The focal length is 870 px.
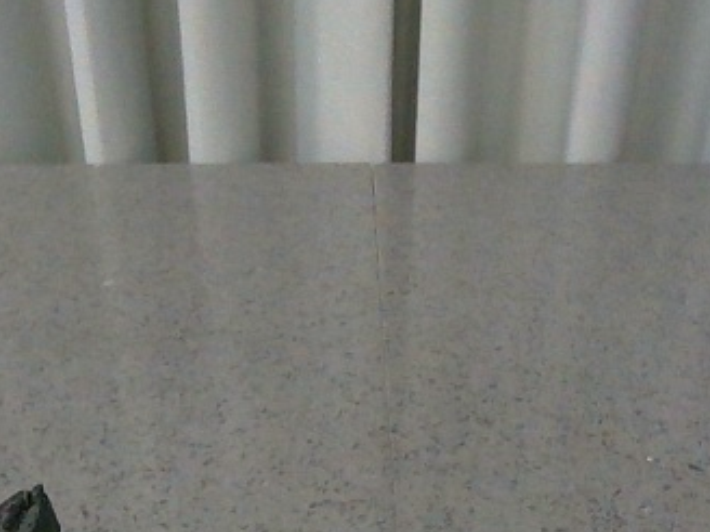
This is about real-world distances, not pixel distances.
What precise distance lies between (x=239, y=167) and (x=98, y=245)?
0.493 ft

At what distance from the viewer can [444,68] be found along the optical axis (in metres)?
0.658

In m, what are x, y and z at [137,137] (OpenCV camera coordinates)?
(-0.175, -0.103, 0.689)

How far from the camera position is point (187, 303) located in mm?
469

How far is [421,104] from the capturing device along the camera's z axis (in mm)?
673

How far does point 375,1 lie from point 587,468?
397 millimetres

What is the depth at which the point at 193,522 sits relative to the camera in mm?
320

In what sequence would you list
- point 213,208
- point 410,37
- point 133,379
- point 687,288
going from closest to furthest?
point 133,379 → point 687,288 → point 213,208 → point 410,37

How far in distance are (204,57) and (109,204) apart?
0.464 feet

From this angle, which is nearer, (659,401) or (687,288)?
(659,401)

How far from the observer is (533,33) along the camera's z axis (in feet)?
2.177

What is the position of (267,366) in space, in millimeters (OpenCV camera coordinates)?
(-43, 49, 416)

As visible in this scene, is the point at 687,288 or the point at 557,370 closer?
the point at 557,370

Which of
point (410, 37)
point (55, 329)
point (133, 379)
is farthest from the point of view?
point (410, 37)

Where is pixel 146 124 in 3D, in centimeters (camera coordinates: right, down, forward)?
(-16.8, -11.3, 69.0)

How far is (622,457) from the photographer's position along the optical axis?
0.362 metres

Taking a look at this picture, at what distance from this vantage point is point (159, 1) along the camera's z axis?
0.651 metres

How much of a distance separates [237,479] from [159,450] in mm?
38

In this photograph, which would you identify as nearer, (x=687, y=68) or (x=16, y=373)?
(x=16, y=373)

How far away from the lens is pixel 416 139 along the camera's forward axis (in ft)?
2.250

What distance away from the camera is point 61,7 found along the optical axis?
0.655m

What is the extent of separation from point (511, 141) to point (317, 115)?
0.158 meters

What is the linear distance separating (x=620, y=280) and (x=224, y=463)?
266 mm
